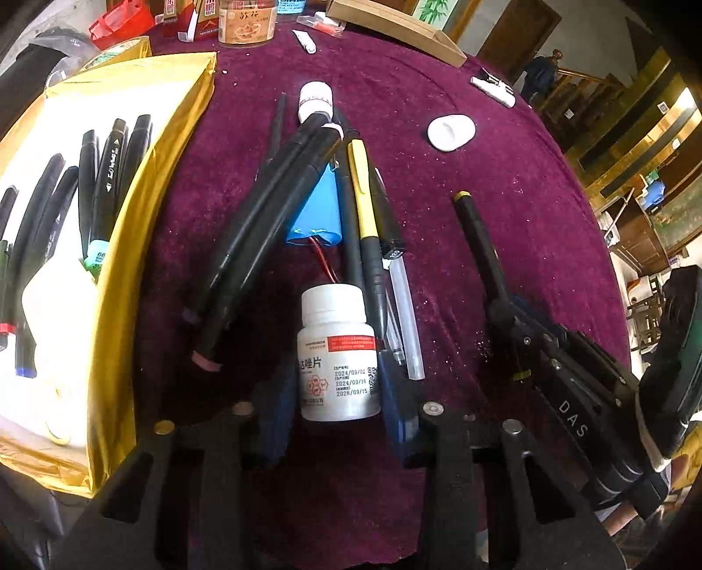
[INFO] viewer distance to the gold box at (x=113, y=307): 8.1 centimeters.
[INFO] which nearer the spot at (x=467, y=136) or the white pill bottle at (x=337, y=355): The white pill bottle at (x=337, y=355).
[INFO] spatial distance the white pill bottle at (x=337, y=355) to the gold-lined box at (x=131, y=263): 10.0 centimeters.
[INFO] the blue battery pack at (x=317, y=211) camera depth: 14.1 centimeters.
